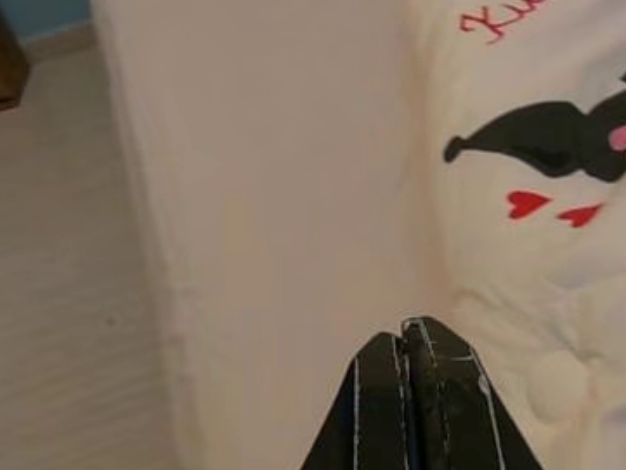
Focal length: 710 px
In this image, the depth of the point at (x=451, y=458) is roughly 7 centimetres.
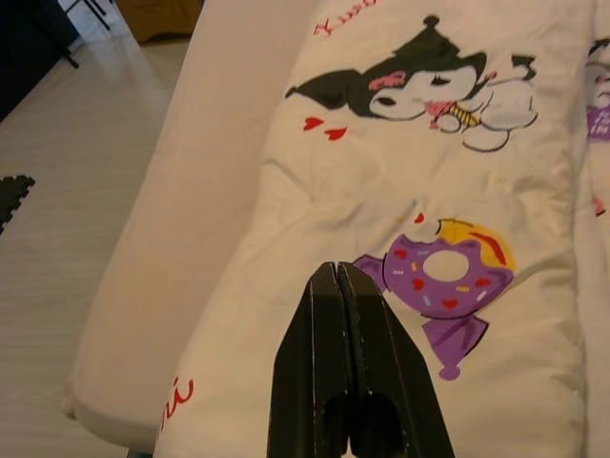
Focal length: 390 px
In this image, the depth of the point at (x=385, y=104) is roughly 42 centimetres.
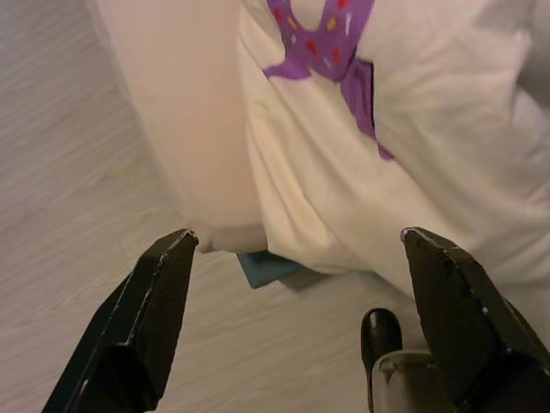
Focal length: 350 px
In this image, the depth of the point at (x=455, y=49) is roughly 13 centimetres.
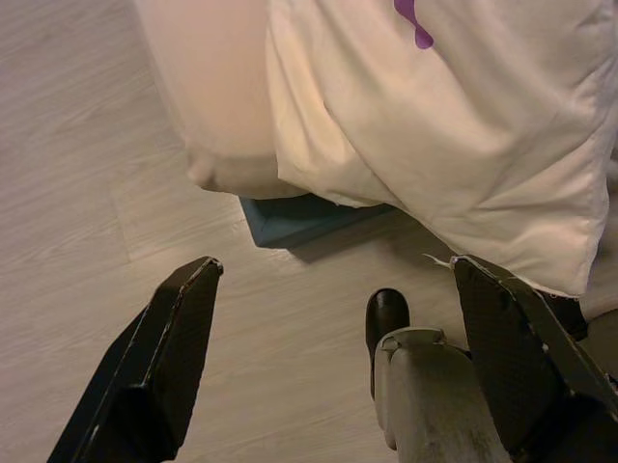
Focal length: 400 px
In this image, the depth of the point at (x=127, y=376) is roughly 7 centimetres.
